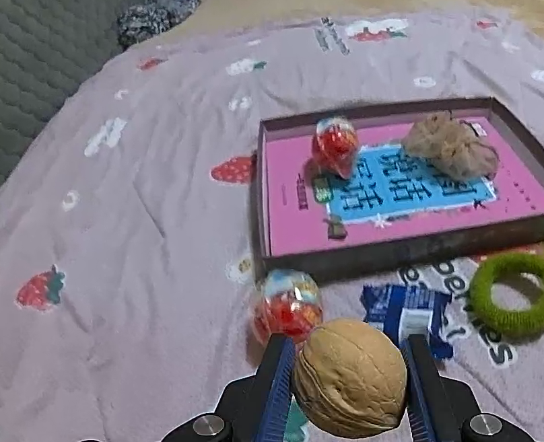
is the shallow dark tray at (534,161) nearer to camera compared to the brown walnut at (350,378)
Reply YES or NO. NO
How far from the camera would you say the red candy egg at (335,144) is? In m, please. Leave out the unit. 0.409
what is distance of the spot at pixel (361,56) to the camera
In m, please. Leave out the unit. 0.659
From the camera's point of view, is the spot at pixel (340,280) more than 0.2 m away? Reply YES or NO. YES
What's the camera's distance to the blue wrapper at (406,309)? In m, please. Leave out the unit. 0.277
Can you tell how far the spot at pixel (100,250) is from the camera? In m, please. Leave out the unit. 0.403
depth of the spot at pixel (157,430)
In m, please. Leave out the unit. 0.253
